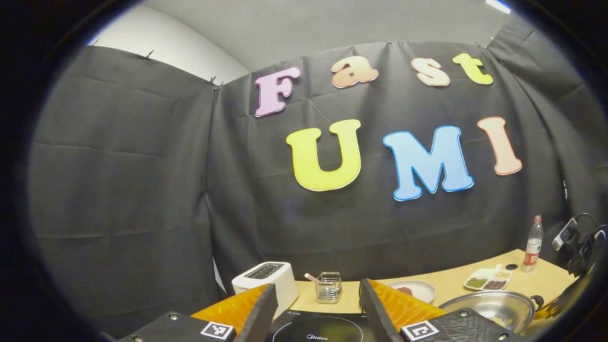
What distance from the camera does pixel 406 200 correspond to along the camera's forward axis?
715mm

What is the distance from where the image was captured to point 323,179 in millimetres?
850

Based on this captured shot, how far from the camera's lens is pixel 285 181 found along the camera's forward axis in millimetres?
907

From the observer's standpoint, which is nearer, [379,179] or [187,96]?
[379,179]

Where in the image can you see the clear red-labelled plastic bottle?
[533,244]

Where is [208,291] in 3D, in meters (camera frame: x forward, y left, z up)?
(0.761, 0.519, -0.687)

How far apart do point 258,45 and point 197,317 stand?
8.515ft

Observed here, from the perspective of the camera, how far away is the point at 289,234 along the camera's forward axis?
85.4 cm

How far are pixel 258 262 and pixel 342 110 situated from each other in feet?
3.12

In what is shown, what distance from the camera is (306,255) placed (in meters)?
0.81

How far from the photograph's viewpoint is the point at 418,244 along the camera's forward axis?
0.66m

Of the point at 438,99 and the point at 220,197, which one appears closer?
the point at 438,99

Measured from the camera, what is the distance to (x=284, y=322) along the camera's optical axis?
39.1 cm

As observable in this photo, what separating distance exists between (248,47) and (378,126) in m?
2.09

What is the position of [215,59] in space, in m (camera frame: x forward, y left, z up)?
(1.669, 0.987, 1.392)

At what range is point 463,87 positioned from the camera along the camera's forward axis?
687mm

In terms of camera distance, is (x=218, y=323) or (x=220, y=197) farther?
(x=220, y=197)

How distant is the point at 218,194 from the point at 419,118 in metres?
1.09
